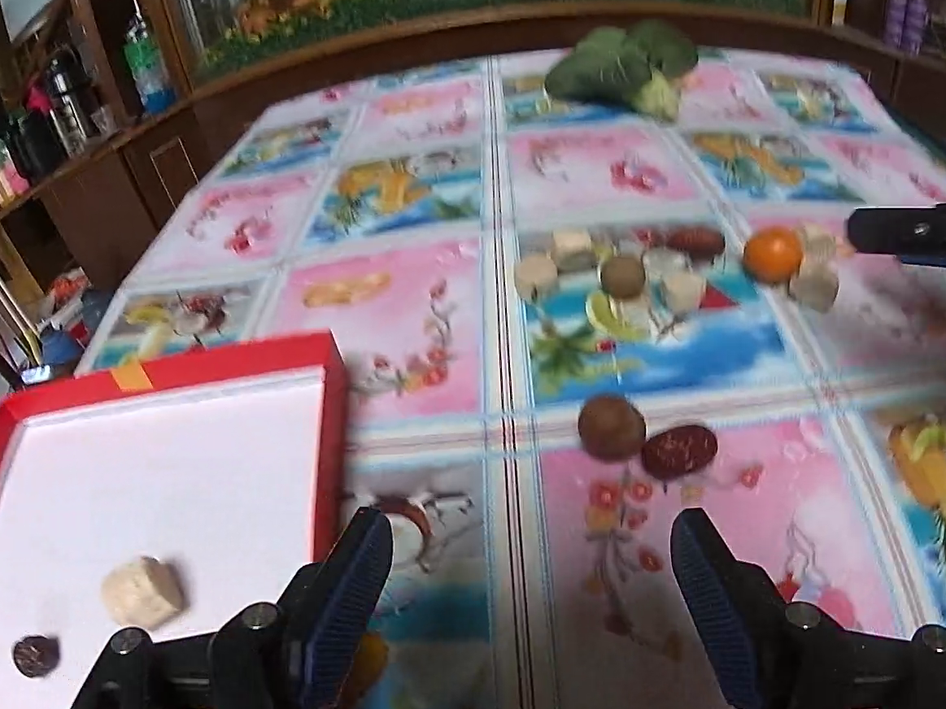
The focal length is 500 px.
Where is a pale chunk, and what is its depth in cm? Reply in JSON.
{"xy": [141, 592], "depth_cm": 12.9}
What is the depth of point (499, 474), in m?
0.190
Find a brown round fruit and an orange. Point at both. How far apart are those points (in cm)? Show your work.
Brown round fruit: pixel (609, 429), depth ≈ 17.9 cm
Orange: pixel (774, 256), depth ≈ 22.9 cm
Gap in the image plane ≈ 12.6 cm
Depth gap = 22.9 - 17.9 = 5.0 cm
Distance = √(gap in the image plane² + depth gap²) = √(12.6² + 5.0²) = 13.6 cm
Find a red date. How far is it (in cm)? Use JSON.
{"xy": [681, 449], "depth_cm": 18.4}
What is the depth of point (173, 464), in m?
0.190
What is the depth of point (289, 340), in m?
0.204
